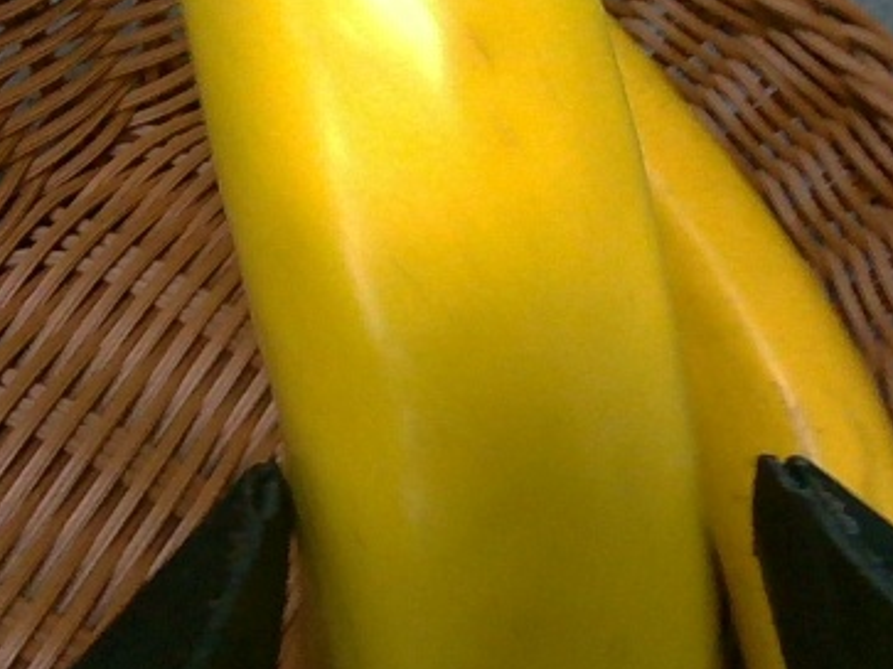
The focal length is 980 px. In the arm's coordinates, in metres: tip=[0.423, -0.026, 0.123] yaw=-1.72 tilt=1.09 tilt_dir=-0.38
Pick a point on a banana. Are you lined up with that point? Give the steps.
Banana: at (409, 279)
Going straight down, the gripper lands at: (486, 482)
Offset right in the image ≈ -0.018 m
Offset up in the image ≈ 0.010 m
Image right, in the arm's axes = (cos(yaw), sin(yaw)) = (cos(-1.72), sin(-1.72)) = (-0.149, -0.989)
Image up, in the arm's axes = (-sin(yaw), cos(yaw)) = (0.989, -0.149)
Move = offset right × image right + offset up × image up = -0.018 × (-0.149, -0.989) + 0.010 × (0.989, -0.149) = (0.013, 0.016) m
Target = tip + move = (0.423, -0.026) + (0.013, 0.016) = (0.436, -0.010) m
Length of the move = √(0.013² + 0.016²) = 0.021 m
Lined up (within 0.02 m)? 0.021 ≥ 0.02, so no
